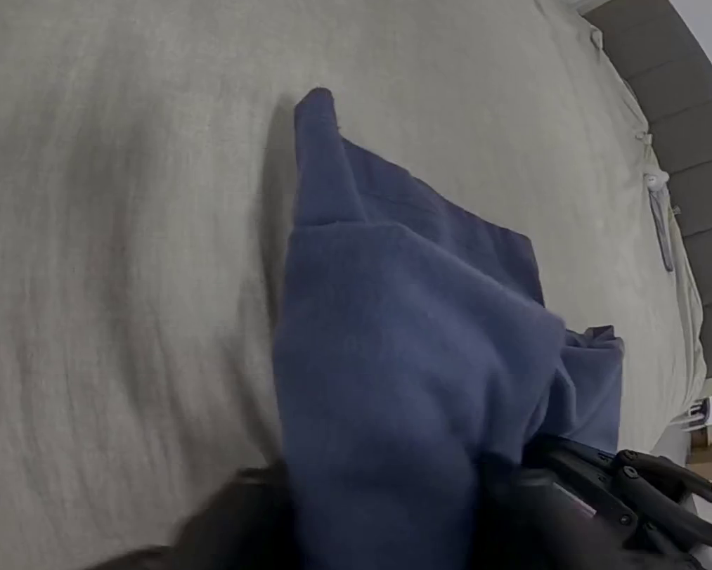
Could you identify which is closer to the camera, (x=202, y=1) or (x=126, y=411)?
(x=126, y=411)

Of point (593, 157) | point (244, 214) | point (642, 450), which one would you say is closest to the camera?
point (244, 214)

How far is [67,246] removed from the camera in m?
0.08

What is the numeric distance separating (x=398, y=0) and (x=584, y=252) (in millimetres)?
243

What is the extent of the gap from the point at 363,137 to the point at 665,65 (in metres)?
1.11

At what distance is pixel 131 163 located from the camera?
0.300 feet

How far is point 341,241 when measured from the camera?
0.333ft

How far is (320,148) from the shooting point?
118 millimetres

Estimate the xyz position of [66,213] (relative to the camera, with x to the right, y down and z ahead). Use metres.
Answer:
(-0.069, -0.017, 0.079)

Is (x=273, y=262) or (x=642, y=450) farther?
(x=642, y=450)

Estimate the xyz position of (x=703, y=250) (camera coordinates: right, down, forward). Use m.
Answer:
(0.765, -0.078, 0.652)

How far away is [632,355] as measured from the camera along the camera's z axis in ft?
1.15

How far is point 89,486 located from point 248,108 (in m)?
0.11

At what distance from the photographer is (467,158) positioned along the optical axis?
200 millimetres

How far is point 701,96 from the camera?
651 millimetres

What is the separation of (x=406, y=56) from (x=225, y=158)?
12.9 cm

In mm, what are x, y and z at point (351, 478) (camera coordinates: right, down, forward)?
(-2, 43, 83)

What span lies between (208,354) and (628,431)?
0.38 metres

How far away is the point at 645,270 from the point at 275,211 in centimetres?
56.3

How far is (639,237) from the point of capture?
0.48 m

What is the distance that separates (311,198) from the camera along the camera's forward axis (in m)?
0.11

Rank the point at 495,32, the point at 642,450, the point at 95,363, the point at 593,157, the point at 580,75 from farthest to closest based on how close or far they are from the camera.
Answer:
1. the point at 580,75
2. the point at 593,157
3. the point at 642,450
4. the point at 495,32
5. the point at 95,363

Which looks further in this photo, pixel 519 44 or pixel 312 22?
pixel 519 44
